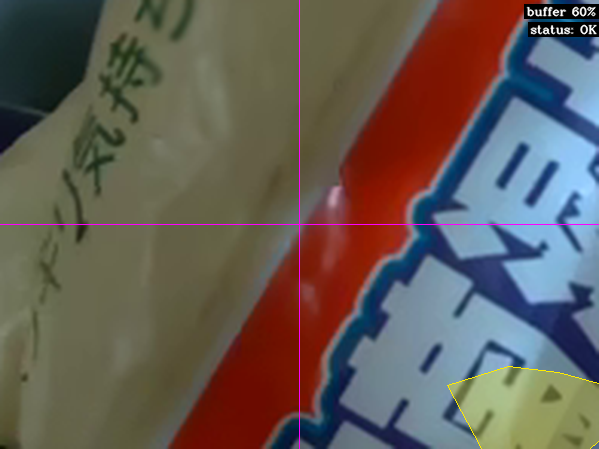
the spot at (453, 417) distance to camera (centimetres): 7.8
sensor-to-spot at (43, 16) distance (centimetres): 15.8
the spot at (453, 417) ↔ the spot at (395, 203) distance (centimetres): 1.7
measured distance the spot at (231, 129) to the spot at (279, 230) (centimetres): 0.9
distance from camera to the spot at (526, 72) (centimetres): 7.3
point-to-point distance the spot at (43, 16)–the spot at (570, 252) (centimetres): 10.8
